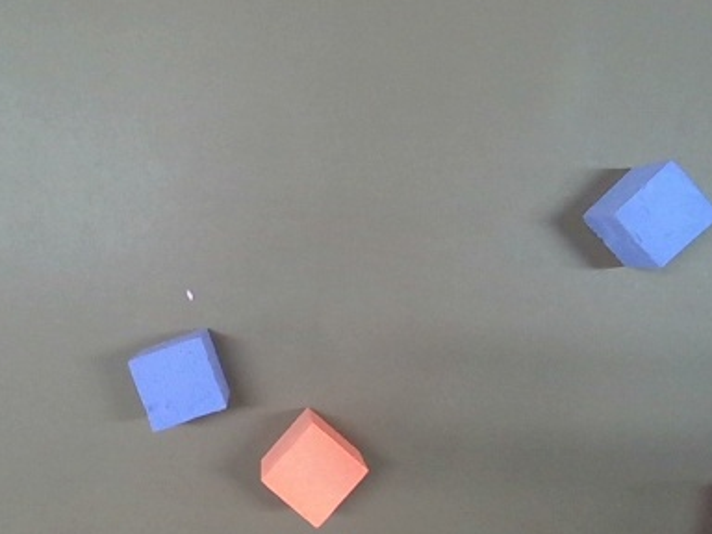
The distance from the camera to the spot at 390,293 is 62 centimeters.
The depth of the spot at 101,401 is 59 centimeters.
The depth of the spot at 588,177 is 64 centimeters.
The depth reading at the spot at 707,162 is 65 centimeters.
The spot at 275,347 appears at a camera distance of 61 centimeters.
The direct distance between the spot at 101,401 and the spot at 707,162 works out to 55 centimeters.
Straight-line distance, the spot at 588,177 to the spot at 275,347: 30 centimeters.
